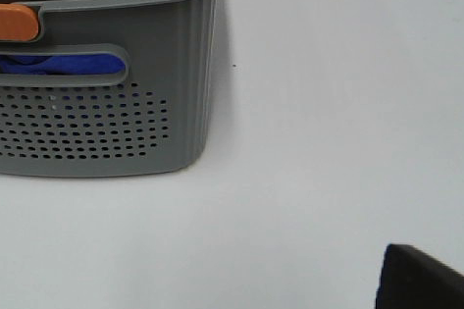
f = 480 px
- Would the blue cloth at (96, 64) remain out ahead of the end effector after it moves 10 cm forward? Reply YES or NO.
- YES
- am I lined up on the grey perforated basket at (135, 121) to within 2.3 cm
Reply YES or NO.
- NO
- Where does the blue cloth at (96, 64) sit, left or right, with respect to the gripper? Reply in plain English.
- Relative to the gripper, the blue cloth at (96, 64) is on the left.
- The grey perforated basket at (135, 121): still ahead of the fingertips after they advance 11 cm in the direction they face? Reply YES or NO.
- YES
